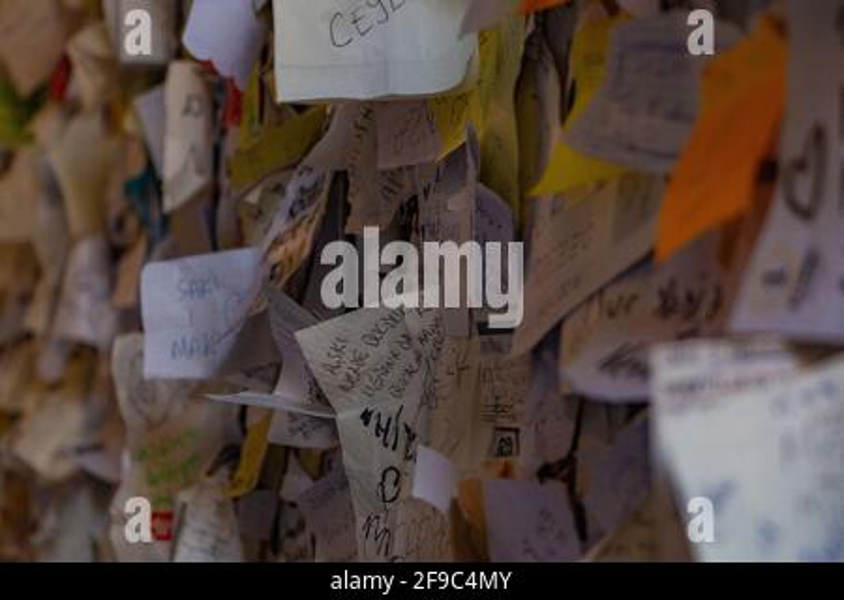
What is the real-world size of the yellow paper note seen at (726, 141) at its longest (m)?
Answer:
Estimated 0.098 m.
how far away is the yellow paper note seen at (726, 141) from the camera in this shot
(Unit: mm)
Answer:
It's roughly 818 mm from the lens.
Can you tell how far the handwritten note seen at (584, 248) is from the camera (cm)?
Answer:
Depth: 90.9 cm.
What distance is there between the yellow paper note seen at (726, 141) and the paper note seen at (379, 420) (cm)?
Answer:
Approximately 30.9 cm.
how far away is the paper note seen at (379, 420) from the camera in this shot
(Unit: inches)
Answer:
Its depth is about 42.0 in.
